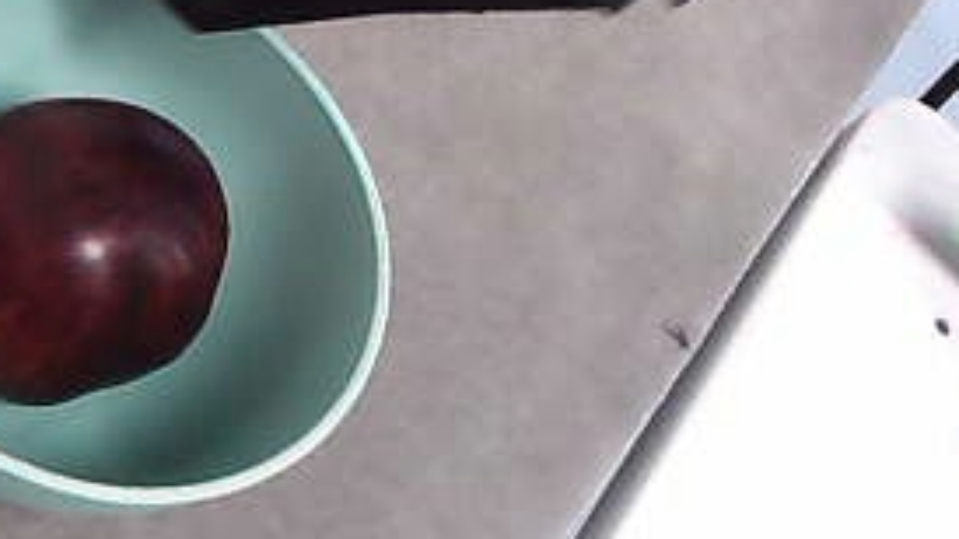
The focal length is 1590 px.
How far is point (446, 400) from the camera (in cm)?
39.0
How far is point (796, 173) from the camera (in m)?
0.48
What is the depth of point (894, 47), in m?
0.53
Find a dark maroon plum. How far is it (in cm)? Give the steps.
Location: (64, 239)
Edges: (66, 99), (66, 397)
Size in the image = 397 - 99 = 298 px
Actual size ≈ 5.6 cm
Depth = focal length * actual size / size in the image = 1590 * 5.6 / 298 = 29.9 cm
